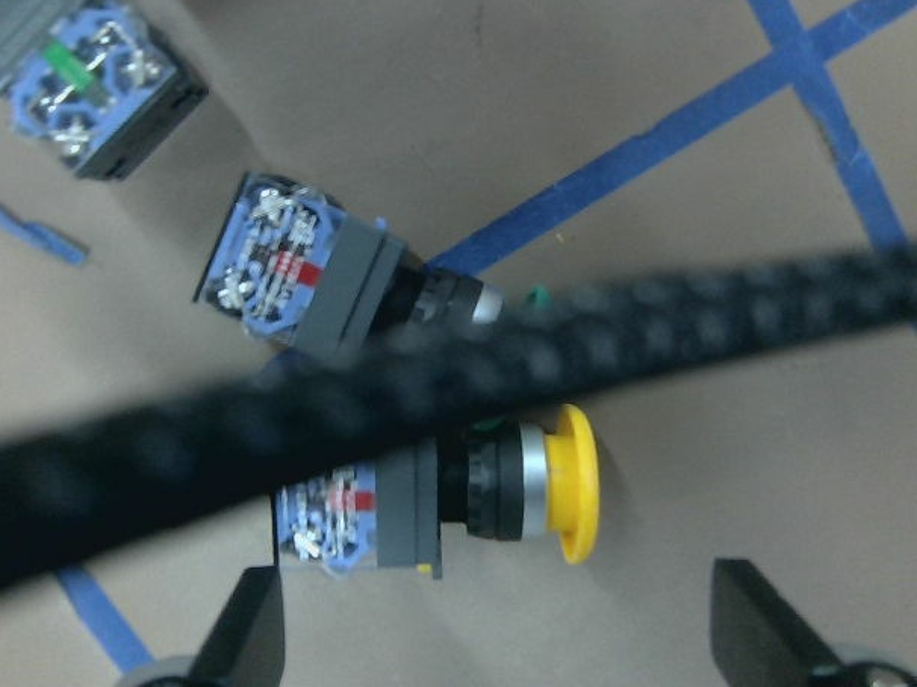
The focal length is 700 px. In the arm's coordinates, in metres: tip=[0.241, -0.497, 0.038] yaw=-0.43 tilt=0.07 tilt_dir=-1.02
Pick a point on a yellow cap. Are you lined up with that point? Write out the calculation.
Yellow cap: at (572, 483)
Spot straight below the gripper: (482, 546)
Offset right in the image ≈ 0.022 m
Offset up in the image ≈ 0.018 m
Image right, in the arm's axes = (cos(yaw), sin(yaw)) = (cos(-0.43), sin(-0.43)) = (0.909, -0.417)
Image up, in the arm's axes = (-sin(yaw), cos(yaw)) = (0.417, 0.909)
Move = offset right · image right + offset up · image up = 0.022 · (0.909, -0.417) + 0.018 · (0.417, 0.909) = (0.028, 0.007) m
New position = tip + move = (0.241, -0.497) + (0.028, 0.007) = (0.269, -0.490) m
Distance to move = √(0.028² + 0.007²) = 0.029 m
Lined up (within 0.02 m)? 0.029 ≥ 0.02, so no
